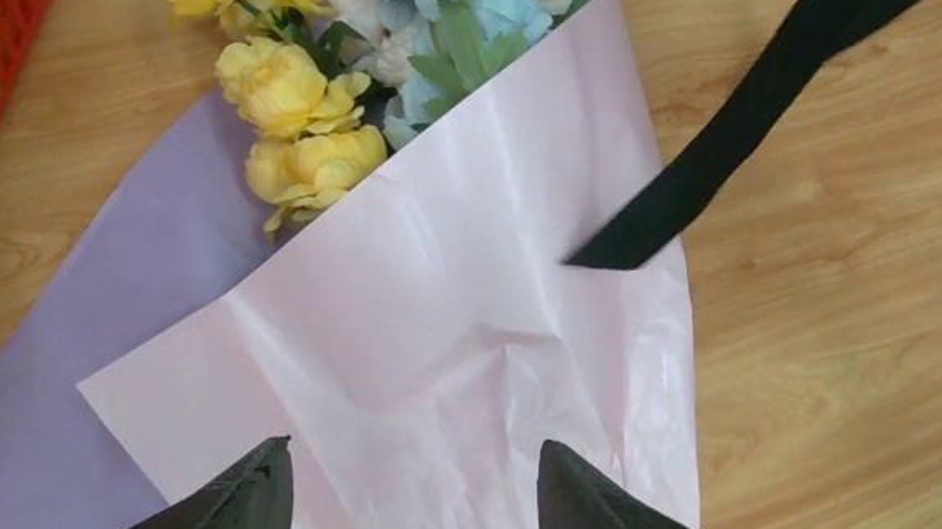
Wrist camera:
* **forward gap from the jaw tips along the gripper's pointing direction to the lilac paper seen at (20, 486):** 9.0 cm
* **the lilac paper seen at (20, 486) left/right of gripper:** Left
